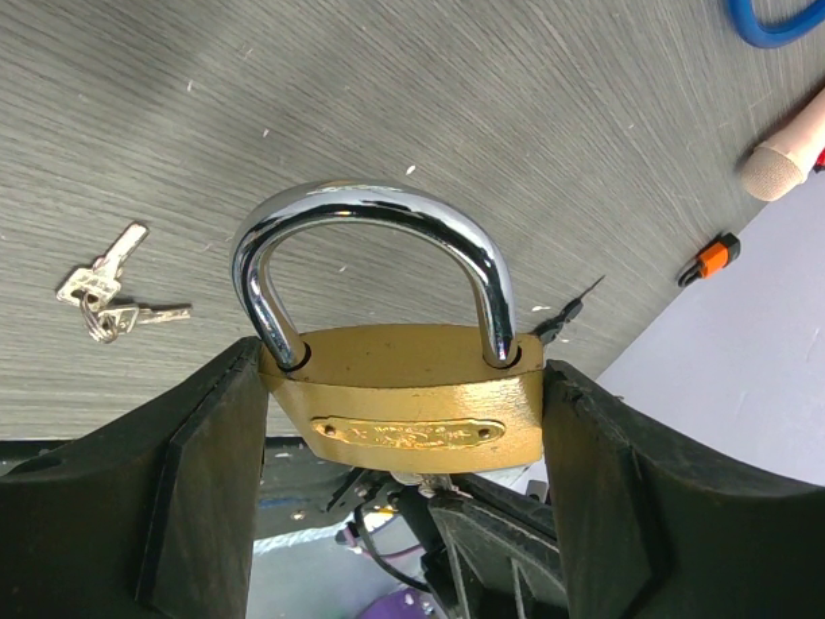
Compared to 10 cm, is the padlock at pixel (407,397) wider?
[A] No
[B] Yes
A

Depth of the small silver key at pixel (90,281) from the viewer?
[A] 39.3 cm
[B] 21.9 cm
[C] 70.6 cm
B

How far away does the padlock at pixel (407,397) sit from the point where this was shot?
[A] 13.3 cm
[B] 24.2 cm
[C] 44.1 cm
A

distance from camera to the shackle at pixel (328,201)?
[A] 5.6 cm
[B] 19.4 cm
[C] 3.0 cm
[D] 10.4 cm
D

